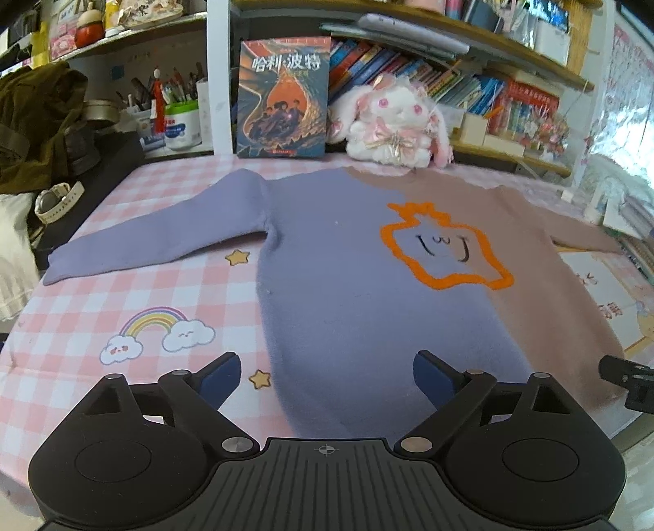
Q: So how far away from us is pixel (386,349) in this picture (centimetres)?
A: 21.3
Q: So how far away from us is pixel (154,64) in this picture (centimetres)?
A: 56.6
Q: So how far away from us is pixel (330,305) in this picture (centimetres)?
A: 24.3
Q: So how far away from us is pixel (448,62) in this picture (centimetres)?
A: 51.8
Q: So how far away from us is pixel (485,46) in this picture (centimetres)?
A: 48.1
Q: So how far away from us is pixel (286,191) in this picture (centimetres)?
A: 37.5
